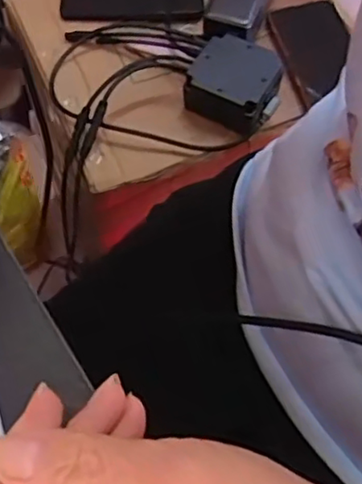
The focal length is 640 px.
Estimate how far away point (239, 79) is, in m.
0.612
